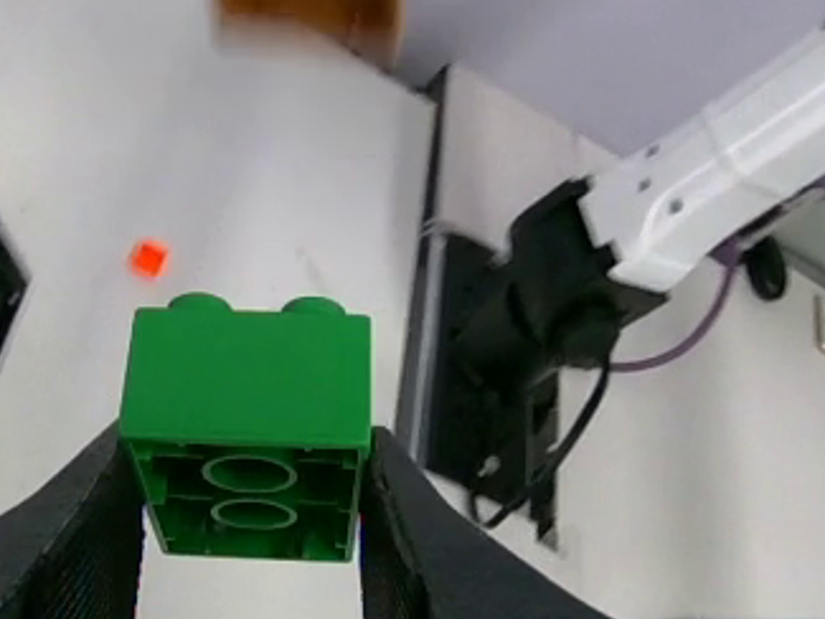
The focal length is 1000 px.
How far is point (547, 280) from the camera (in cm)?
55.8
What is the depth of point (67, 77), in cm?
61.5
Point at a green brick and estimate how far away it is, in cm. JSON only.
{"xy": [247, 412], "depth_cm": 12.8}
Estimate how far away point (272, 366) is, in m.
0.131
